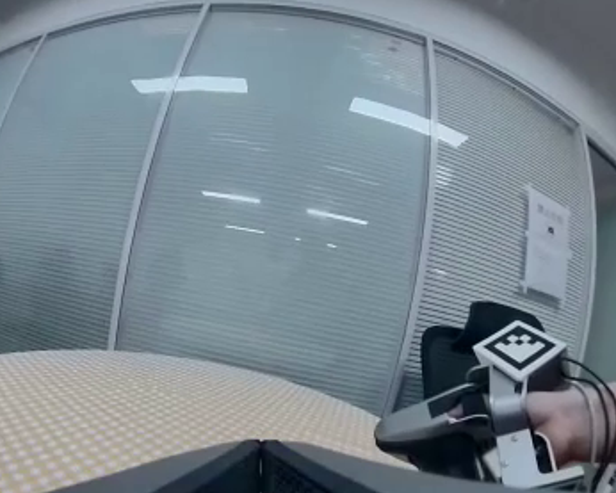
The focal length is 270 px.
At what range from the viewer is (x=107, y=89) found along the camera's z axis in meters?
1.039

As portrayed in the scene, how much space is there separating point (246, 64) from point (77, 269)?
1148 mm

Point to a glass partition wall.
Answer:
(266,198)

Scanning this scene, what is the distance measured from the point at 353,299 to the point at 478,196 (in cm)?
73.0

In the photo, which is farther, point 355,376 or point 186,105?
point 186,105

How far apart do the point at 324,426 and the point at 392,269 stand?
0.670 meters

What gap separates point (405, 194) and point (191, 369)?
99.2 cm

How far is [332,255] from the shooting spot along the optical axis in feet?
3.273

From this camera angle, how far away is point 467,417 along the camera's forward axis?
7.58 inches

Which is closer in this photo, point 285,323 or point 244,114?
point 285,323

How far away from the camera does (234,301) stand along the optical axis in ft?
3.002

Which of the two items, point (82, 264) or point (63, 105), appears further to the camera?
point (63, 105)

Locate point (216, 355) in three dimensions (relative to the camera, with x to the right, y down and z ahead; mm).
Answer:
(-324, 385, 866)

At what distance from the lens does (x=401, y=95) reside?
119.3cm

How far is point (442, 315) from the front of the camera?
1.014 metres

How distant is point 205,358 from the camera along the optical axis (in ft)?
2.813

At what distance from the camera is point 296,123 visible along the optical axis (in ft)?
3.578

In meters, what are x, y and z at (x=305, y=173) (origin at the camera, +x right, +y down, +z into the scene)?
(-0.006, -0.278, 1.049)
